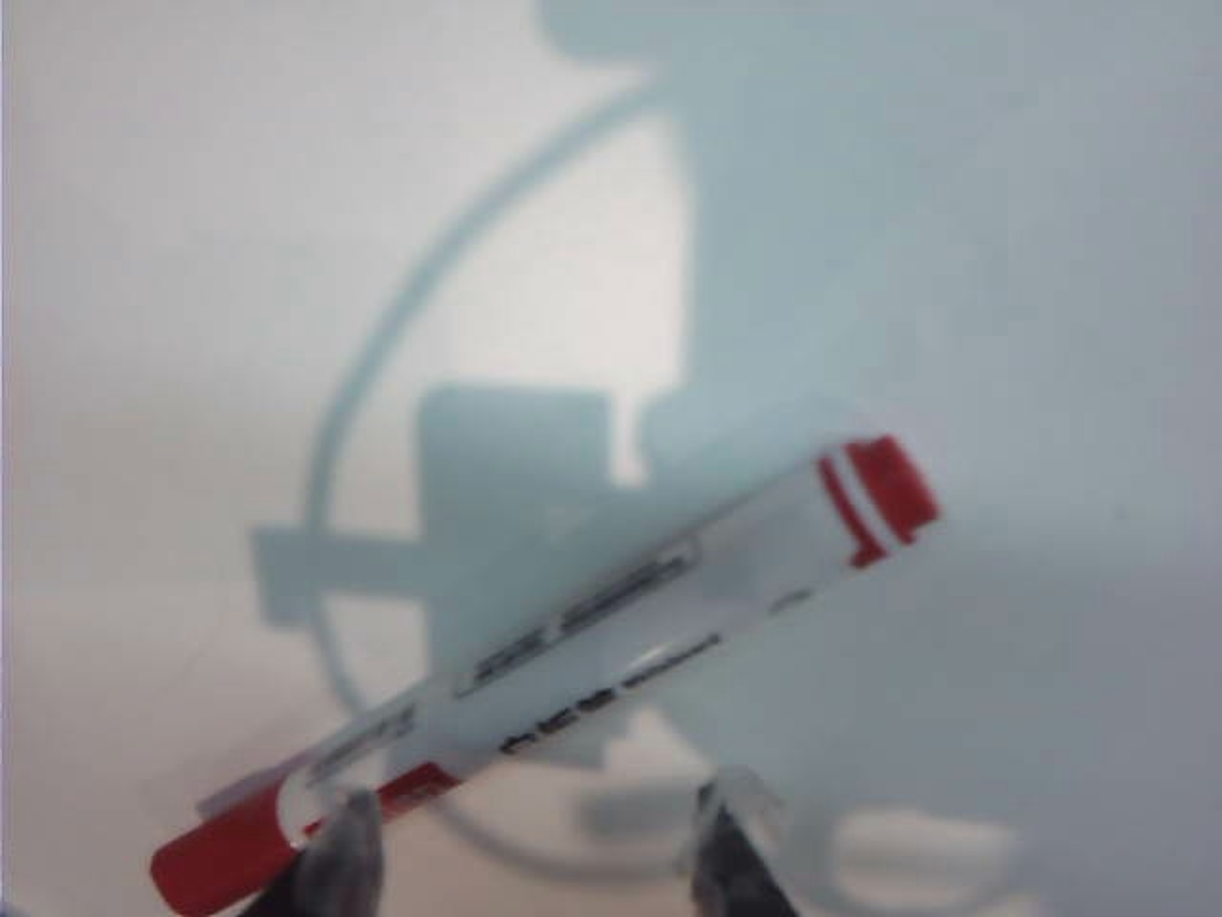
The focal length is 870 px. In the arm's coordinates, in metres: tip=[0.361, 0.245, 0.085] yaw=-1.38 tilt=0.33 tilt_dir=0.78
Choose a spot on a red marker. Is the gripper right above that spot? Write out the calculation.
Red marker: pixel (543, 673)
Spot straight below the gripper: (596, 672)
Offset right in the picture: about -0.008 m
Offset up in the picture: about -0.001 m
Picture right, in the arm's axes = (cos(yaw), sin(yaw)) = (cos(-1.38), sin(-1.38)) = (0.190, -0.982)
Picture up, in the arm's axes = (-sin(yaw), cos(yaw)) = (0.982, 0.190)
Move = offset right * picture right + offset up * picture up = -0.008 * (0.190, -0.982) + (-0.001) * (0.982, 0.190) = (-0.003, 0.008) m
New position = tip + move = (0.361, 0.245) + (-0.003, 0.008) = (0.358, 0.253) m
Distance to move = sqrt((-0.003)^2 + 0.008^2) = 0.009 m
Lined up (within 0.02 m)? 0.009 < 0.02, so yes
